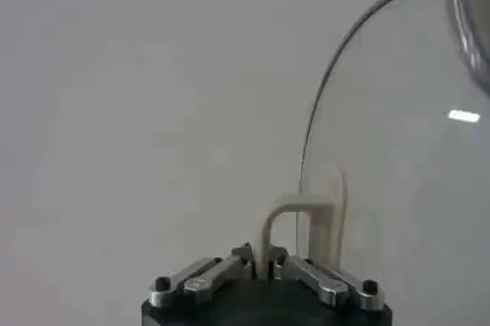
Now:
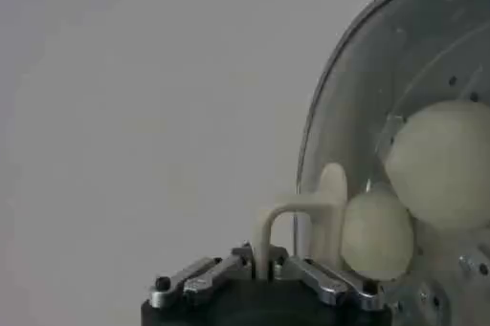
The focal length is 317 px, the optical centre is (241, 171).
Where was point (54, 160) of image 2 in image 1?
[205, 35]
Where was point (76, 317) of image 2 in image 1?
[236, 177]
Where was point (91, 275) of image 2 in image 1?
[245, 138]
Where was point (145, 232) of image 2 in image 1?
[287, 91]
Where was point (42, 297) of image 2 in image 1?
[209, 161]
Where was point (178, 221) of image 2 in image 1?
[316, 76]
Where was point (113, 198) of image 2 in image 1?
[256, 62]
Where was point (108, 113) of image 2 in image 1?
out of view
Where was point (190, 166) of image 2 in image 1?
[324, 17]
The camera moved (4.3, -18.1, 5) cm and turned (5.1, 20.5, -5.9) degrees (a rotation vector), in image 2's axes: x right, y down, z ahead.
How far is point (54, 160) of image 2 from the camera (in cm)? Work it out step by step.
Match in image 1: (205, 35)
Lens distortion: small
Corrected for the turn = (205, 35) rotated by (-5.1, -20.5, 5.9) degrees = (98, 46)
Disparity in y = 46 − 160 = -114 px
Pixels from centre = 46 − 171 = -125 px
Depth = (focal length × move down − pixels from centre × move ahead) ÷ disparity = (317 × (-18.1) − (-125) × 5) ÷ (-114) = (-5737.7 − (-625)) ÷ (-114) = -5112.7 ÷ (-114) = 44.8 cm
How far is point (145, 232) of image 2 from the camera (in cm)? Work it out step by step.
Match in image 1: (287, 91)
Lens distortion: small
Corrected for the turn = (287, 91) rotated by (-5.1, -20.5, 5.9) degrees = (179, 119)
Disparity in y = 119 − 232 = -113 px
Pixels from centre = 119 − 171 = -52 px
Depth = (focal length × move down − pixels from centre × move ahead) ÷ disparity = (317 × (-18.1) − (-52) × 5) ÷ (-113) = (-5737.7 − (-260)) ÷ (-113) = -5477.7 ÷ (-113) = 48.5 cm
